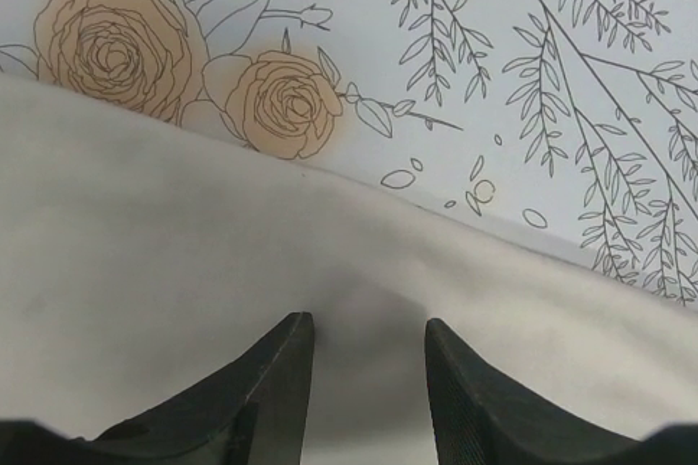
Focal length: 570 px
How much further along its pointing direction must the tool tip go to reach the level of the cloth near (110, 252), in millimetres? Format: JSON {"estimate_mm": 11}
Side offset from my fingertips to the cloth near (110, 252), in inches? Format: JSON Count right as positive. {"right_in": -2.5}
